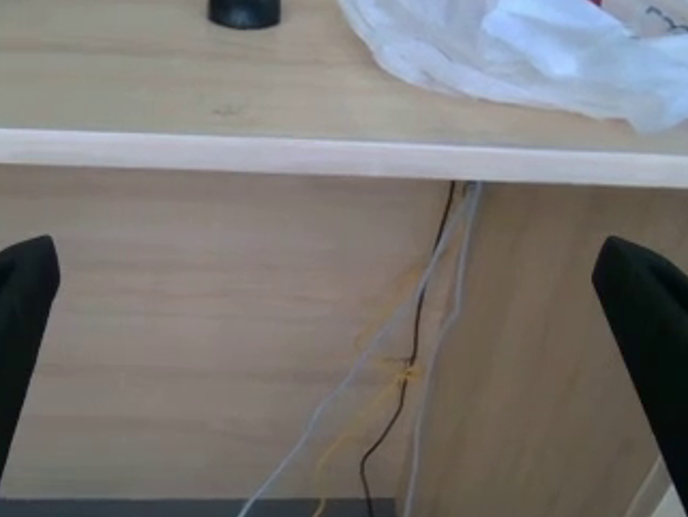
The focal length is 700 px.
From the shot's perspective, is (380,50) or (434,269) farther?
(434,269)

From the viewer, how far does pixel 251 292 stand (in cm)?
97.1

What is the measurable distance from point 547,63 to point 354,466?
96.1 centimetres

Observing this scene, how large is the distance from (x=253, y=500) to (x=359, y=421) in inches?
10.26

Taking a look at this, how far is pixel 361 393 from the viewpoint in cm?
109.5

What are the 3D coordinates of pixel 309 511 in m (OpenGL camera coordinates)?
(-0.061, -0.445, -1.209)

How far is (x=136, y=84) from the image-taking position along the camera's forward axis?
1.280 ft

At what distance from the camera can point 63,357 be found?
1.014 metres

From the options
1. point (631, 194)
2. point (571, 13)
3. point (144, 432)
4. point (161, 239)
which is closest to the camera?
point (571, 13)

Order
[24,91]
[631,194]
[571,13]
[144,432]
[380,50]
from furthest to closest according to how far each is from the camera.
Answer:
[144,432] → [631,194] → [380,50] → [24,91] → [571,13]

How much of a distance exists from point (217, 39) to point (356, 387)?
0.723 metres

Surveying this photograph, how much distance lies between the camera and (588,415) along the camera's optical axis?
647mm

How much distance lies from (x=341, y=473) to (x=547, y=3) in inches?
39.74

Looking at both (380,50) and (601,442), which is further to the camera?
(601,442)

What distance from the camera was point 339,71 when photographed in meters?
0.431

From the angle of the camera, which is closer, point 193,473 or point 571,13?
point 571,13

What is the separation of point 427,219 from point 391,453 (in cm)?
45.8

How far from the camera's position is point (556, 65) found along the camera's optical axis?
35.2cm

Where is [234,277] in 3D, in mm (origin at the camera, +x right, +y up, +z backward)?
(-151, -28, -952)

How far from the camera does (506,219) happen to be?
0.824 meters

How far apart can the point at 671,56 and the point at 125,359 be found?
34.72 inches

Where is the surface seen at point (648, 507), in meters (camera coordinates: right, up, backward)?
(0.241, -0.199, -0.569)

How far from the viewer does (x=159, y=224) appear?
0.887 metres
